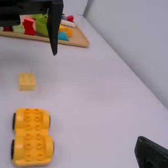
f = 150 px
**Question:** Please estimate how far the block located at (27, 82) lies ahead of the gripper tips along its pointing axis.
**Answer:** 213 mm

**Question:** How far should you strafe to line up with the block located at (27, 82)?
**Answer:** Left 76 mm

